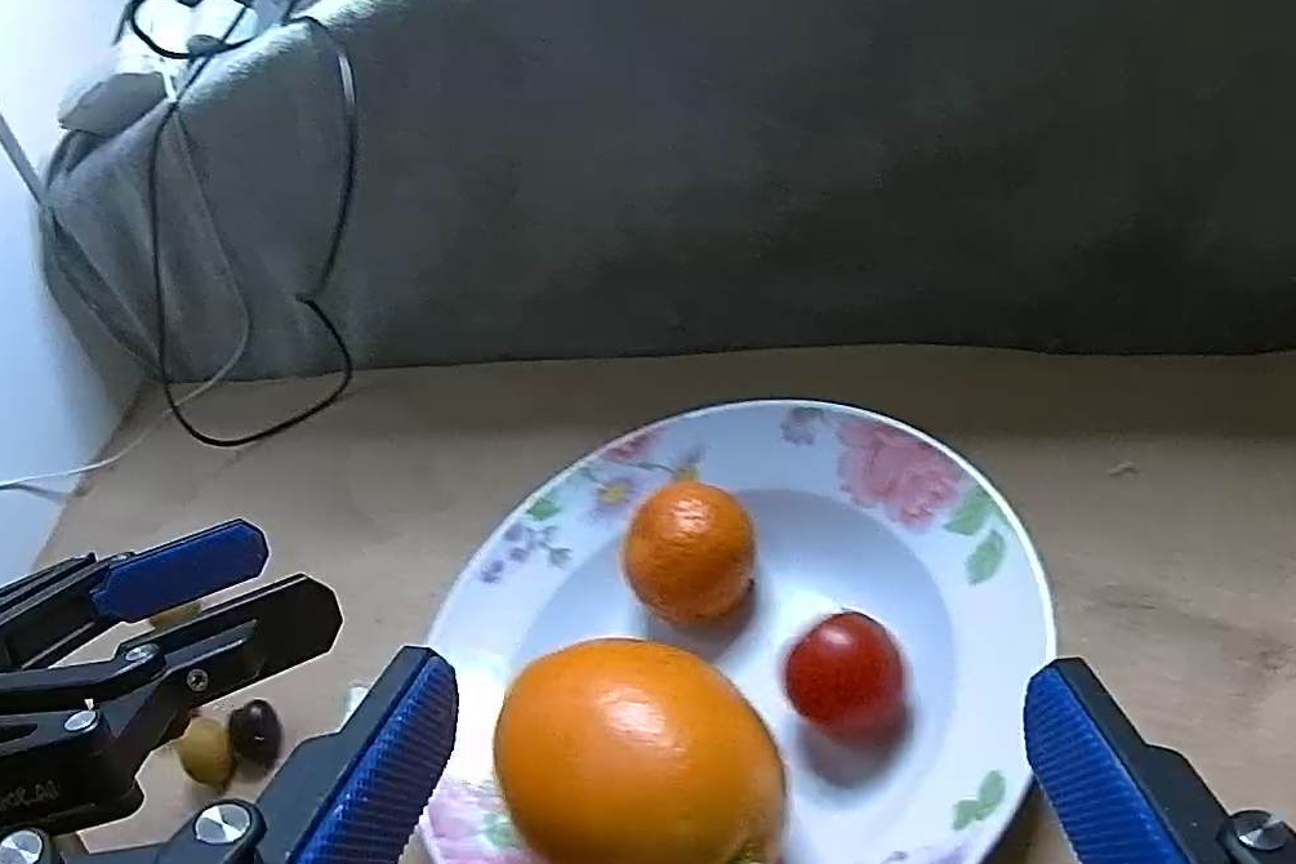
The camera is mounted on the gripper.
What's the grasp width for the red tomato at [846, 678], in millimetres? approx. 29mm
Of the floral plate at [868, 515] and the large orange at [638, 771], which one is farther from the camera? the floral plate
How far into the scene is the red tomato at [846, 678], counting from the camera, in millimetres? approx. 184mm
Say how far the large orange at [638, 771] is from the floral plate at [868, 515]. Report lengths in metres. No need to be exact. approx. 0.11m
